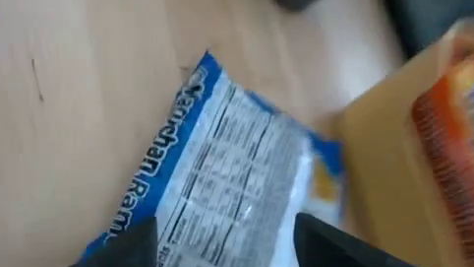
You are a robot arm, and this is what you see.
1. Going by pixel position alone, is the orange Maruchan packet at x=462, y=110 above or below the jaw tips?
Above.
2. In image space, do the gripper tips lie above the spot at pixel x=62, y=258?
Yes.
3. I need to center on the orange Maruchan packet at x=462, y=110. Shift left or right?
Right.
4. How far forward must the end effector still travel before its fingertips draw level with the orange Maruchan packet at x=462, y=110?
~0.077 metres.
